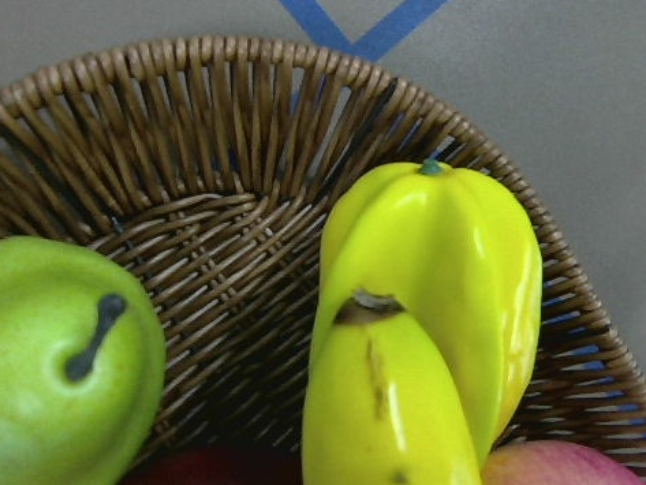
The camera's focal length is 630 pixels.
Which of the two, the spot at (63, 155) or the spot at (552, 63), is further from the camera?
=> It would be the spot at (552, 63).
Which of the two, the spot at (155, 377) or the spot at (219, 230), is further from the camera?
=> It would be the spot at (219, 230).
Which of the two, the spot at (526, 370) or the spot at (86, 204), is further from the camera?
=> It would be the spot at (86, 204).
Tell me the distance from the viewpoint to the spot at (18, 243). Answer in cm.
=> Approximately 15.7 cm.
